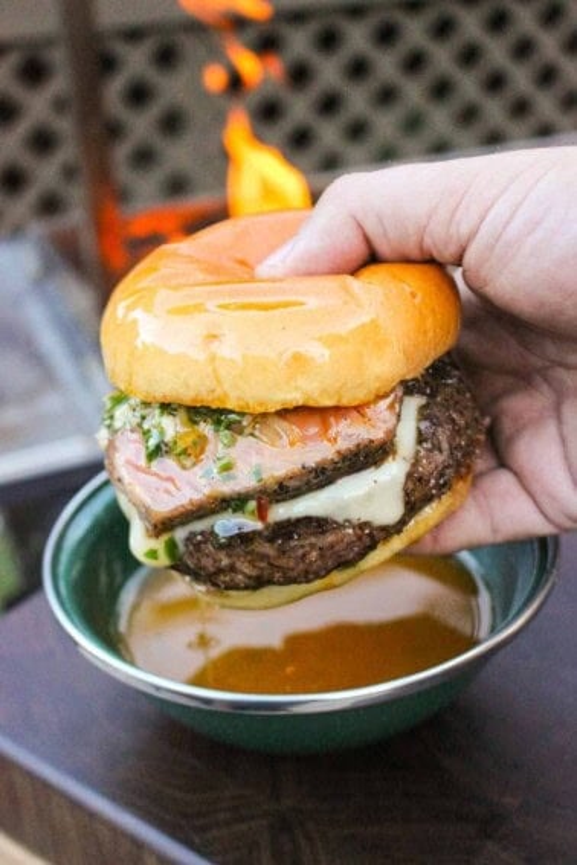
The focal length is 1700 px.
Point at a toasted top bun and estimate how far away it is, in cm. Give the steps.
Position in the image: (269, 324)
Edges: (104, 324), (458, 324)
Apparent size = 458 - 104 = 354 px
Actual size ≈ 10.1 cm
Distance = focal length * actual size / apparent size = 1700 * 10.1 / 354 = 48.5 cm
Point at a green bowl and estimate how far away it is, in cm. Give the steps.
Position in the image: (273, 717)
Edges: (54, 612), (480, 667)
Apparent size = sqrt((480 - 54)^2 + (667 - 612)^2) = 430 px
Actual size ≈ 12.5 cm
Distance = focal length * actual size / apparent size = 1700 * 12.5 / 430 = 49.4 cm
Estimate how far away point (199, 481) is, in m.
0.496
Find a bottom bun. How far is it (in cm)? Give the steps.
Position in the image: (342, 572)
Edges: (220, 606), (467, 490)
Apparent size = sqrt((467 - 220)^2 + (606 - 490)^2) = 273 px
Actual size ≈ 8.2 cm
Distance = focal length * actual size / apparent size = 1700 * 8.2 / 273 = 51.1 cm
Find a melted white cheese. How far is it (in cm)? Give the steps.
Position in the image: (327, 501)
Edges: (132, 549), (409, 464)
Apparent size = sqrt((409 - 132)^2 + (549 - 464)^2) = 290 px
Actual size ≈ 8.6 cm
Distance = focal length * actual size / apparent size = 1700 * 8.6 / 290 = 50.4 cm
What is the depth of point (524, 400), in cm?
59.0
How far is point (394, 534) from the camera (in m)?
0.510
